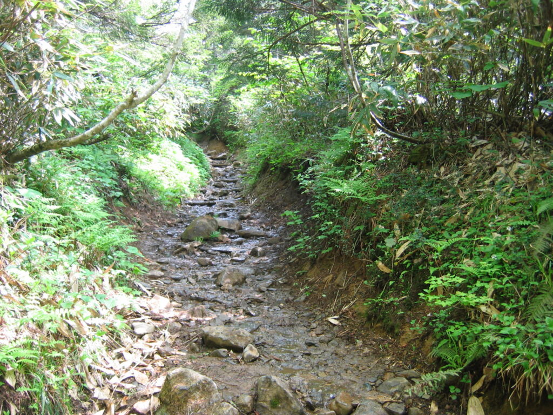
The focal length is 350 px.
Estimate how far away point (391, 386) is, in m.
2.959
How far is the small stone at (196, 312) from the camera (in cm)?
464.1
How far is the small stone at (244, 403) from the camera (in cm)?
289.4
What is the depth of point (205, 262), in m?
6.637
